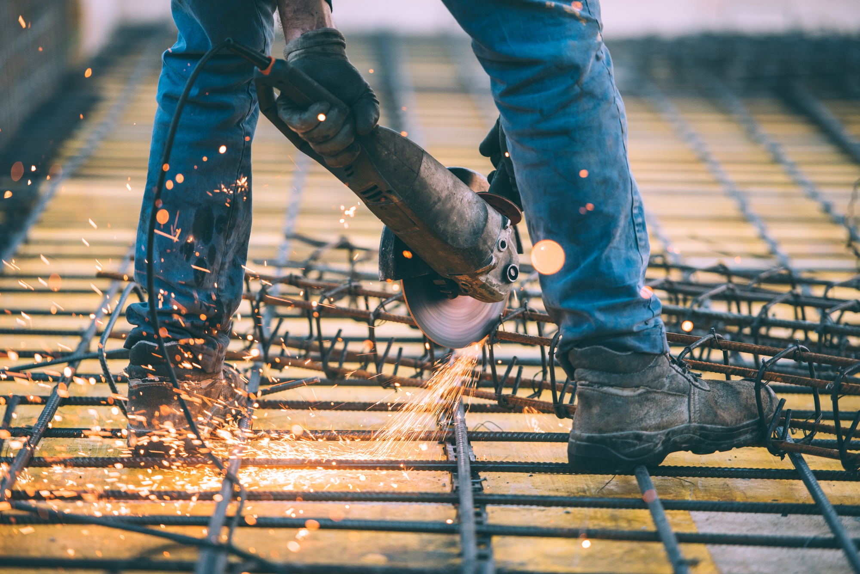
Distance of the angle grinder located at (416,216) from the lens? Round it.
1.4 m
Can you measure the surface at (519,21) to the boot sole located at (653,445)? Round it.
0.6 m
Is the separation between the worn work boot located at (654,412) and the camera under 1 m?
no
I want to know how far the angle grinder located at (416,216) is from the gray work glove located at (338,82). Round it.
0.2 m
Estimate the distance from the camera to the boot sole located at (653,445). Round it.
1.4 m
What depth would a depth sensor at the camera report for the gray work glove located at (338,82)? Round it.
1.3 m
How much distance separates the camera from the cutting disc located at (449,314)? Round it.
1.6 m
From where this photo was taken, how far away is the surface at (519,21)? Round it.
1.3 m
